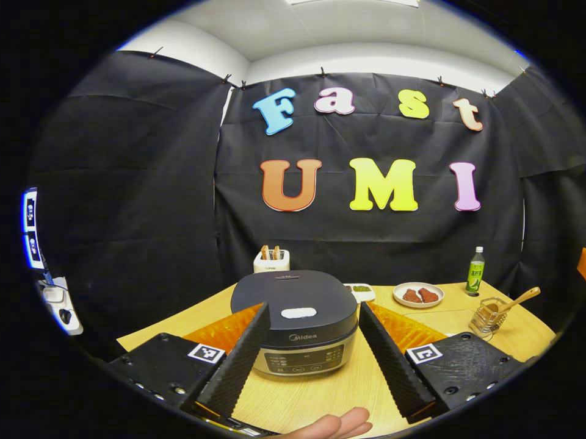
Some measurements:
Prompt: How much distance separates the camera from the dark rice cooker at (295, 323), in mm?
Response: It's roughly 213 millimeters from the lens.

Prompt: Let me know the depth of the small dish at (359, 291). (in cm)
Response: 65.6 centimeters or so.

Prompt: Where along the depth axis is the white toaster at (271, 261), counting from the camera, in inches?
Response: It's about 25.1 inches away.

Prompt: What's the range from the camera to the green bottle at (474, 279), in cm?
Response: 44.5 centimeters, roughly.

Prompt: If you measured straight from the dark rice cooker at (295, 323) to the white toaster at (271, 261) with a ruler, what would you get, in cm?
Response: They're about 42.9 centimeters apart.

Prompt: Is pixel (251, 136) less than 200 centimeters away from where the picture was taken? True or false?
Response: True

